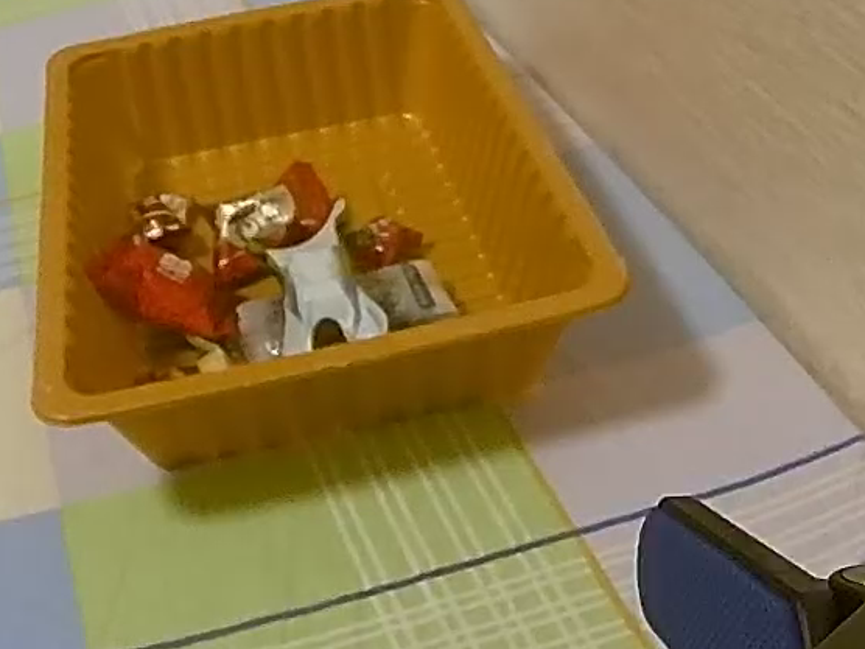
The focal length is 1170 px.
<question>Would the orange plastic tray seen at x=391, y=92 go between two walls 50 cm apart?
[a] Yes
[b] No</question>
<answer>[a] Yes</answer>
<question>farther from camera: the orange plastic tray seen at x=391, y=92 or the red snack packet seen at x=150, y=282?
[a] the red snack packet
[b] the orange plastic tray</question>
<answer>[b] the orange plastic tray</answer>
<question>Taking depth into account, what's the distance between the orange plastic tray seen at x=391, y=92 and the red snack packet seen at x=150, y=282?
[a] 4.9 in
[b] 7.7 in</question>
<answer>[b] 7.7 in</answer>
